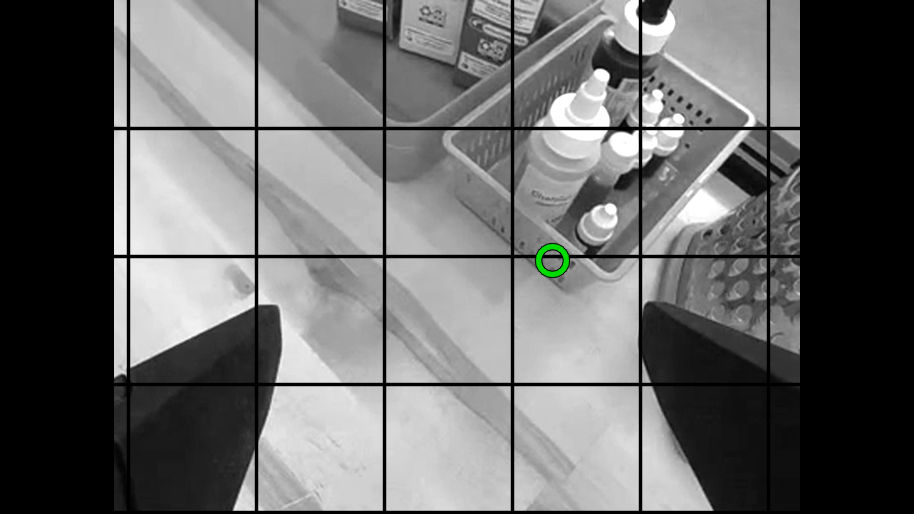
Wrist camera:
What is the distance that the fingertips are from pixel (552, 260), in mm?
188 millimeters
